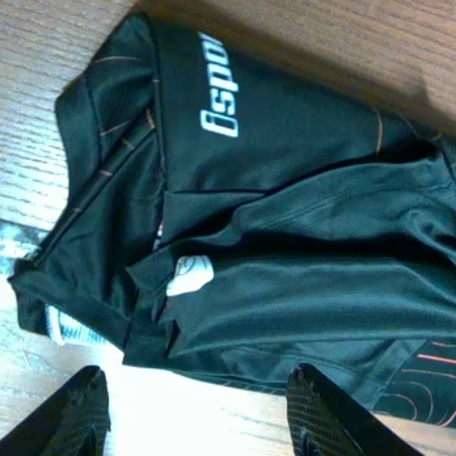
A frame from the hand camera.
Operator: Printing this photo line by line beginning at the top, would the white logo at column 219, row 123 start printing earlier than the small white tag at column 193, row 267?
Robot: yes
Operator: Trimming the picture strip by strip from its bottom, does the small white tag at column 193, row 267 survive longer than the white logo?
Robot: no
